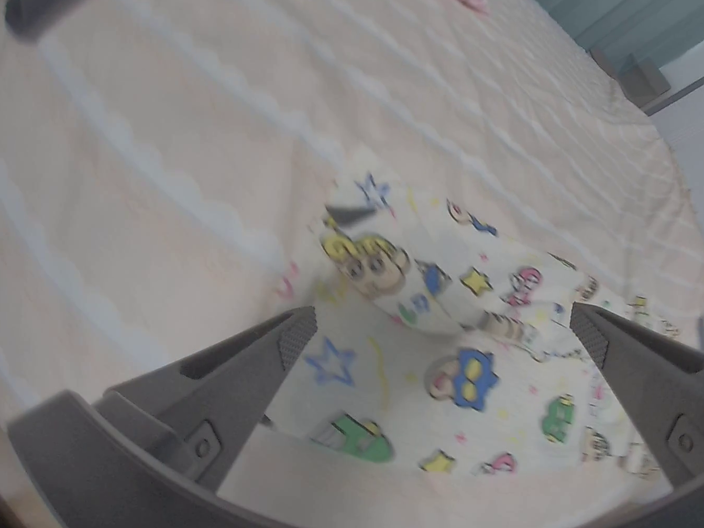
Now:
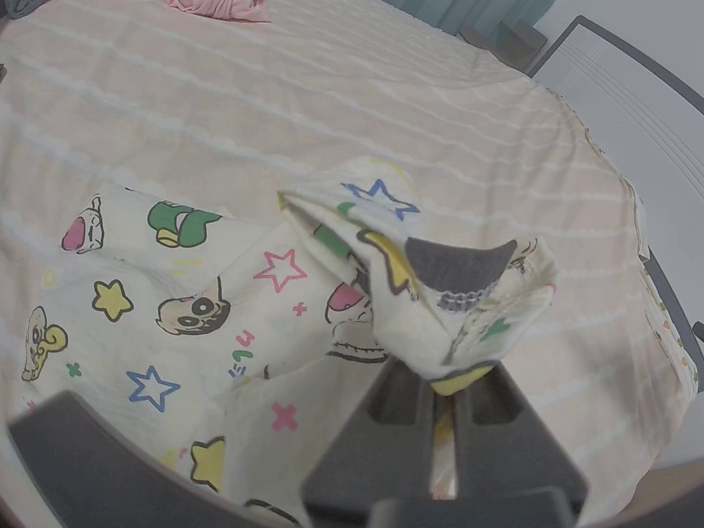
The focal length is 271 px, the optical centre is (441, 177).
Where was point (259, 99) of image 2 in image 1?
[512, 100]
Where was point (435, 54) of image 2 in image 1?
[586, 79]
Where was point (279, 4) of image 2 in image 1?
out of view
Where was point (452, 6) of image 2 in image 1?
[593, 26]
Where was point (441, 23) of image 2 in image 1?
[579, 39]
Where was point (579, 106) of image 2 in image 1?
[682, 162]
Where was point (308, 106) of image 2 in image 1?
[538, 116]
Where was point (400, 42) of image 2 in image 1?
[565, 60]
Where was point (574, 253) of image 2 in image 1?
[662, 289]
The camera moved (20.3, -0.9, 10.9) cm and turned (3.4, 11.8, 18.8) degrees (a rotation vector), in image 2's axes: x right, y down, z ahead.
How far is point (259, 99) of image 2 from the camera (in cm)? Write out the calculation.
In image 1: (512, 100)
Lens distortion: too large to triangulate
Depth by eye ≈ 27.9 cm
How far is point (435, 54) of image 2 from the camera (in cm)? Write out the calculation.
In image 1: (586, 79)
Lens distortion: too large to triangulate
Depth by eye ≈ 77.7 cm
